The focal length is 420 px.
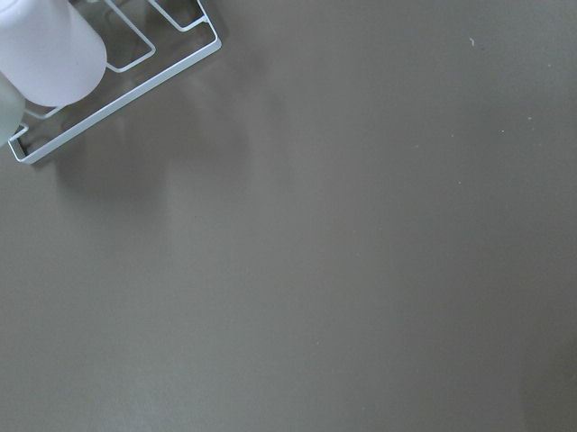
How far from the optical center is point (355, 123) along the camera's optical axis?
15.20 inches

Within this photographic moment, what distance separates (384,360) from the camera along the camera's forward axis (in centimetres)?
37.4

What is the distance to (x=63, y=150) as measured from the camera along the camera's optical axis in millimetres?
418

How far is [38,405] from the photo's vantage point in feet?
1.345

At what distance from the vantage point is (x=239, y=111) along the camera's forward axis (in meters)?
0.399

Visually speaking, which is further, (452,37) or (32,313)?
(32,313)

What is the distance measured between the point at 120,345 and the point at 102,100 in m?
0.240

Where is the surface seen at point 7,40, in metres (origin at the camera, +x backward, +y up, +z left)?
(-0.264, 0.113, 0.178)

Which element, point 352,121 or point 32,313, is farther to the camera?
point 32,313

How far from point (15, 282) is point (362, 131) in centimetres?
37.2

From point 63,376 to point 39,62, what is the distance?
293mm

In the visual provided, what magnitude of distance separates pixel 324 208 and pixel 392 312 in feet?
0.367

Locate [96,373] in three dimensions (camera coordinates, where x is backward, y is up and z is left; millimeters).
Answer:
(-405, -150, 187)

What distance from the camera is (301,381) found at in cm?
38.1

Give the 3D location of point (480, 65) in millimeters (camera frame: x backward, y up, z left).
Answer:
(-375, 138, -172)

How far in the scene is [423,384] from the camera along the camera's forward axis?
0.369m

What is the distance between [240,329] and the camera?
15.36 inches

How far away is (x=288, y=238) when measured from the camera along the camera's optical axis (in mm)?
389

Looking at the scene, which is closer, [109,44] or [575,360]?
[575,360]

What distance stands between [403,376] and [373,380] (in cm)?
2.6

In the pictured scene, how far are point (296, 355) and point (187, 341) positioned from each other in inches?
4.05
